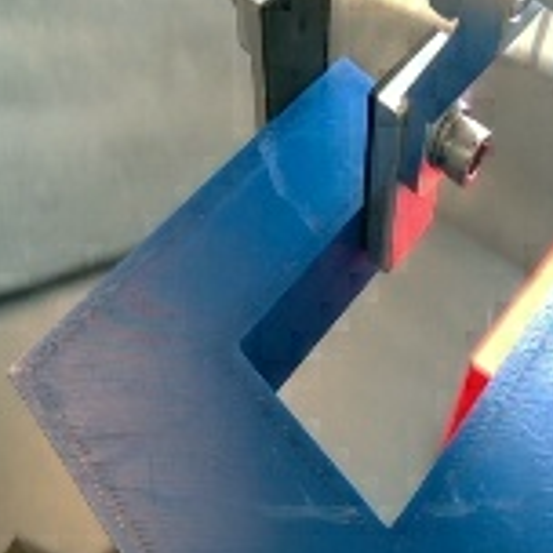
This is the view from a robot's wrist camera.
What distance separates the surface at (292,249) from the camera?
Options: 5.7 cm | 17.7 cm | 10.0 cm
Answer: 17.7 cm
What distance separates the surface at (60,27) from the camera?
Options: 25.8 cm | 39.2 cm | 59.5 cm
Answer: 39.2 cm
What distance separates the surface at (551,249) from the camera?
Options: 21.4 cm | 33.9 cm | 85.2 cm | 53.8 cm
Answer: 53.8 cm
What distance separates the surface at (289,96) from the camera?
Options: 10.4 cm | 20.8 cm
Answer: 20.8 cm
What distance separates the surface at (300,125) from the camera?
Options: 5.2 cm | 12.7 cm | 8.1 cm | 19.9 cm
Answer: 19.9 cm
